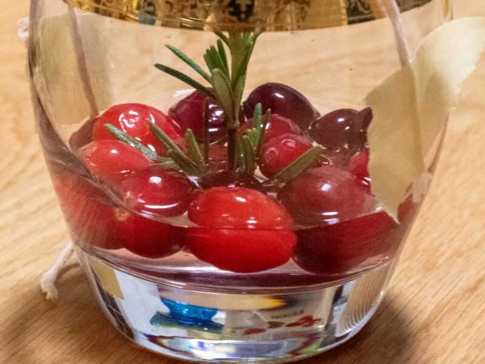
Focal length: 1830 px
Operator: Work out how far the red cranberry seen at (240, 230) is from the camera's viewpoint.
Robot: 34.0 centimetres.
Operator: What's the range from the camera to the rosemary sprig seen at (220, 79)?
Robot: 36.1 centimetres.
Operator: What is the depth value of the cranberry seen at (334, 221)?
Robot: 34.6 centimetres.
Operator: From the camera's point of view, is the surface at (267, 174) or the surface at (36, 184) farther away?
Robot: The surface at (36, 184).
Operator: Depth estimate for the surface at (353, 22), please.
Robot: 34.1 centimetres.
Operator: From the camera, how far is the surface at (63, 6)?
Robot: 36.3 centimetres.
